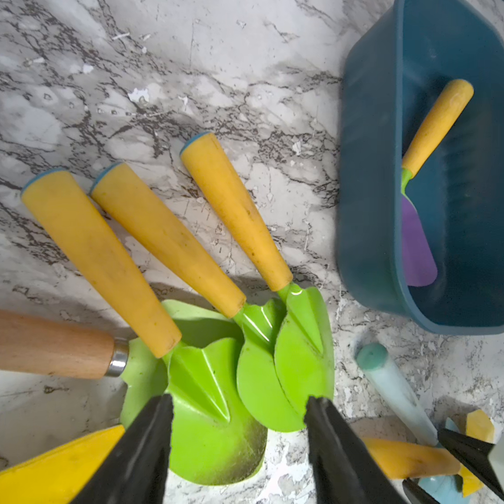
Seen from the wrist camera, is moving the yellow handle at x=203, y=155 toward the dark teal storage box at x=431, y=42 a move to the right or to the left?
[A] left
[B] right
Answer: B
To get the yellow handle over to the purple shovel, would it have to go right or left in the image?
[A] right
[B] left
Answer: A
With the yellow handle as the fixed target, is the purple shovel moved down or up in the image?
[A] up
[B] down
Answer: A
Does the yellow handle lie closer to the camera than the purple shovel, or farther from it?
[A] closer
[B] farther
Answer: A
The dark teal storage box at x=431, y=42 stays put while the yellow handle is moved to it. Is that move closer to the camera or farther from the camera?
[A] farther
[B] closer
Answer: A
